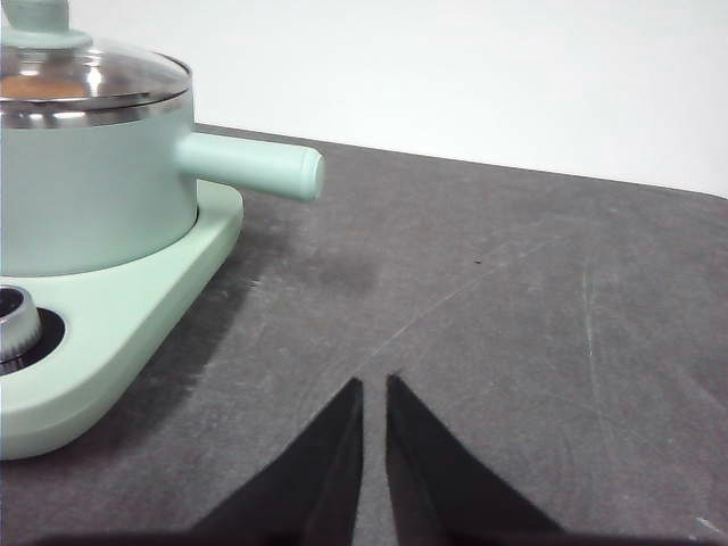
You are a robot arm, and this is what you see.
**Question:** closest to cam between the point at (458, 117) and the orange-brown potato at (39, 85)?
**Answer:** I'd say the orange-brown potato at (39, 85).

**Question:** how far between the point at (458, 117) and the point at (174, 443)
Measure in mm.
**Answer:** Roughly 573 millimeters.

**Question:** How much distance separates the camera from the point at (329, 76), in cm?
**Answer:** The camera is 69.6 centimeters from the point at (329, 76).

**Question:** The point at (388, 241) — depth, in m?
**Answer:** The camera is 0.484 meters from the point at (388, 241).

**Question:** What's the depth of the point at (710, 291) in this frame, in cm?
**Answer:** Somewhere near 46.6 centimeters.

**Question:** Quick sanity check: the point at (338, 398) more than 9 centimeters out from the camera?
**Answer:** yep

